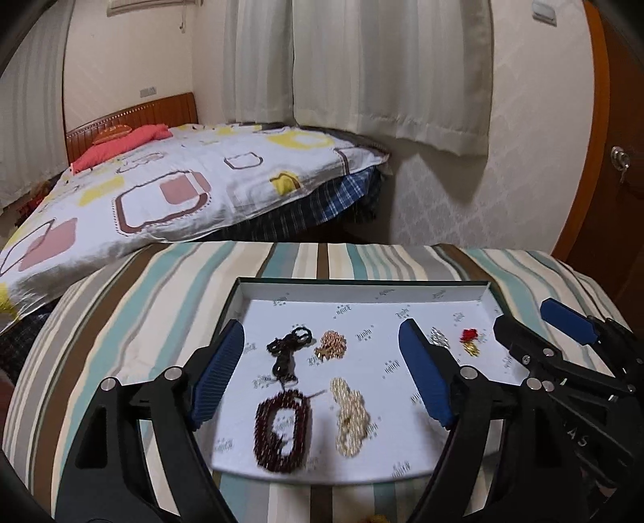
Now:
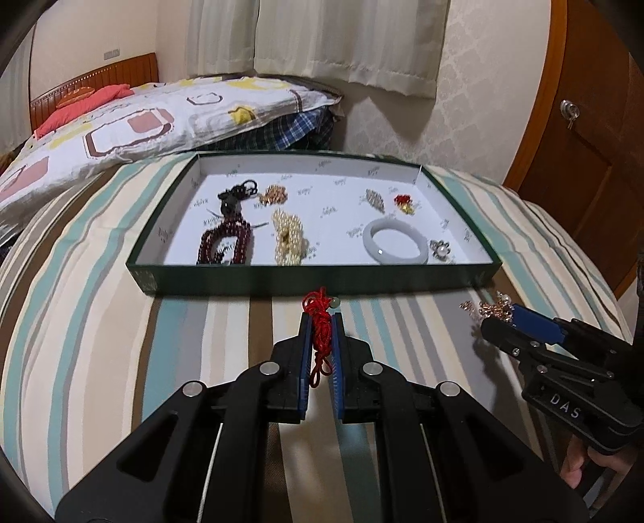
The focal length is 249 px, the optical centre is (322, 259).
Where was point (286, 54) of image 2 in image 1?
[327, 105]
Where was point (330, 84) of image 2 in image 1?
[376, 139]
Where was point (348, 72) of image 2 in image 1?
[395, 126]
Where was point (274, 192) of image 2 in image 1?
[331, 344]
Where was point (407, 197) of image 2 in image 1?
[474, 332]
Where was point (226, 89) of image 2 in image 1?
[266, 147]
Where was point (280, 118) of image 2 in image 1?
[326, 183]
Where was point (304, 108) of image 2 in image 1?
[351, 169]
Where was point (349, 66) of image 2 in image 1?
[395, 119]
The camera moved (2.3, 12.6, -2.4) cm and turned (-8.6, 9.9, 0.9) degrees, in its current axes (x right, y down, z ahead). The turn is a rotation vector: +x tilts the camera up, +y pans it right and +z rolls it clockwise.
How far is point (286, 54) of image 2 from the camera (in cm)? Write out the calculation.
Match in image 1: (327, 105)
Lens distortion: too large to triangulate
Estimated depth ≈ 77.6 cm
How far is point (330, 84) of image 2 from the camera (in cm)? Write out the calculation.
Match in image 1: (376, 139)
Lens distortion: too large to triangulate
Estimated depth ≈ 84.8 cm
